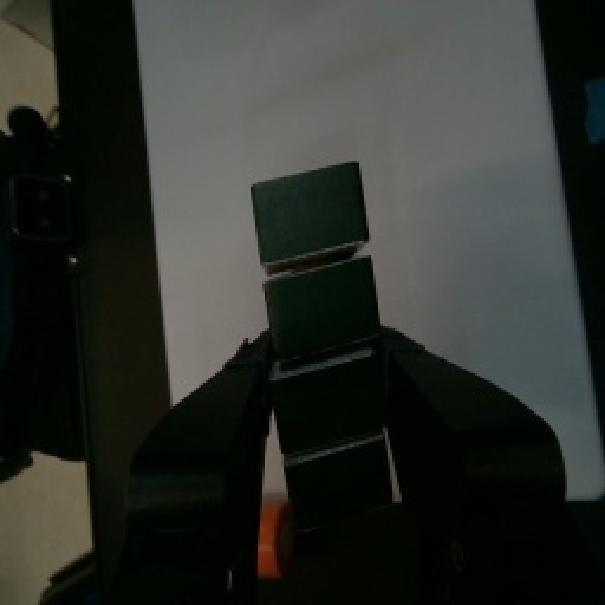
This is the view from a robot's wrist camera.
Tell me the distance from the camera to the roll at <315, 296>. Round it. Roughly 11 cm.
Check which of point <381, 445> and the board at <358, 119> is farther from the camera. The board at <358, 119>.
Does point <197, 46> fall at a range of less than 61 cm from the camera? Yes.
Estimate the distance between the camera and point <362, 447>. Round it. Roughly 11 cm.
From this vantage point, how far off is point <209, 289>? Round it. Roughly 27 cm.
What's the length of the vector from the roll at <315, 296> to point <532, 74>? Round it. Roughly 16 cm.
